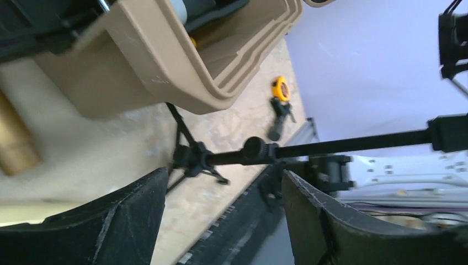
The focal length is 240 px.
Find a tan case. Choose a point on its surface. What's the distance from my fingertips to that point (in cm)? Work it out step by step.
Where the fingertips would meet: pixel (224, 173), depth ~ 14.8 cm
Tan case: pixel (133, 65), depth ~ 11.2 cm
Ahead = object depth - fingertip depth = 11.2 - 14.8 = -3.6 cm
Right of the fingertips ~ -4.2 cm
Down from the fingertips ~ -5.7 cm
Total distance = sqrt(ahead**2 + right**2 + down**2) = sqrt((-3.6)**2 + (-4.2)**2 + (-5.7)**2) = 7.9 cm
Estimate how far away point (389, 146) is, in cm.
16.4
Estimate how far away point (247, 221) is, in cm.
42.5
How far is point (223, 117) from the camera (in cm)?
41.7
